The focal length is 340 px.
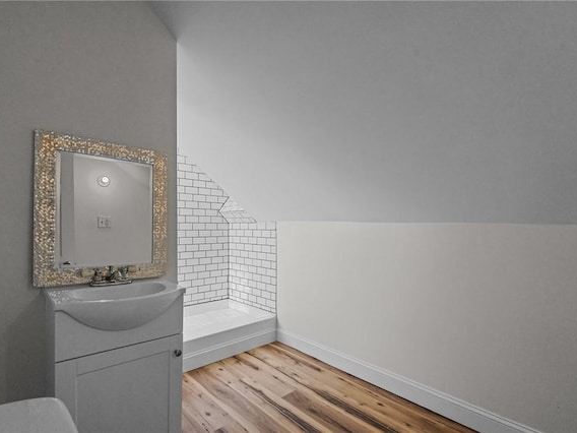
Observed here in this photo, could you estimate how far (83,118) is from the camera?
1.68 m

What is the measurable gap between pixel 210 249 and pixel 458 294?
271 centimetres

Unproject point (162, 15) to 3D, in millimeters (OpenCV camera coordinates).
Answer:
(-739, -1171, 1970)

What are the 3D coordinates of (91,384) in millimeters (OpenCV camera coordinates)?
(-842, 720, 1439)

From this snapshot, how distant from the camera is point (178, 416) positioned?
173 cm

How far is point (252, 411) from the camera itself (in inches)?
90.3

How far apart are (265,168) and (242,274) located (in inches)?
66.5

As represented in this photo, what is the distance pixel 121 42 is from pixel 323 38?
43.1 inches

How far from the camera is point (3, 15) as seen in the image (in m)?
1.44

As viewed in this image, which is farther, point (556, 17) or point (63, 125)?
point (63, 125)

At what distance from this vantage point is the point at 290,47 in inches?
68.7

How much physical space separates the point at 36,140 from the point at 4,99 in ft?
0.64

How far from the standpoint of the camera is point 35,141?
1.52m

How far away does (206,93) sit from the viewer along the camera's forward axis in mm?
2418

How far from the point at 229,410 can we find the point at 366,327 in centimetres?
121

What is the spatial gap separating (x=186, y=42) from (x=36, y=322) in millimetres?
1725

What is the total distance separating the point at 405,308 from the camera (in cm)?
251

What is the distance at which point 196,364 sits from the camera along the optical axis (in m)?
2.91

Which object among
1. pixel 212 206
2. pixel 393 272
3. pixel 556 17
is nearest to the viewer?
pixel 556 17

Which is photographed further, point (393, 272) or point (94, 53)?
point (393, 272)

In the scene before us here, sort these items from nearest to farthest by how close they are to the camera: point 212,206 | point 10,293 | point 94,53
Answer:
1. point 10,293
2. point 94,53
3. point 212,206

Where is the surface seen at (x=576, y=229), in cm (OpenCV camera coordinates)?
(148, 7, 178)

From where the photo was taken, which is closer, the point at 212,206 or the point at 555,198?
the point at 555,198
